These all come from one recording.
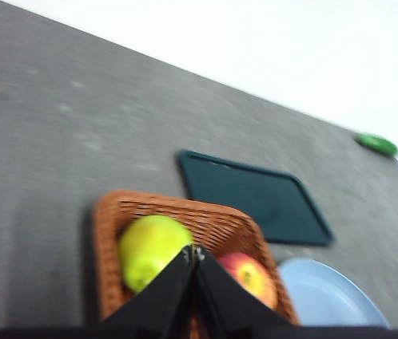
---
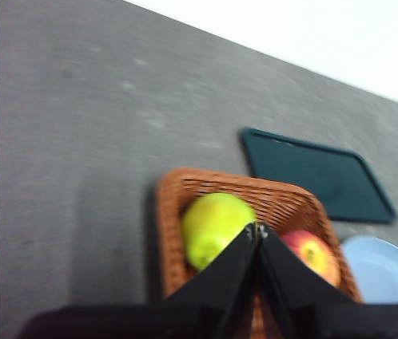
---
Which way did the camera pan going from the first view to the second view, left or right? left
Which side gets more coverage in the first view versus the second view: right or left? right
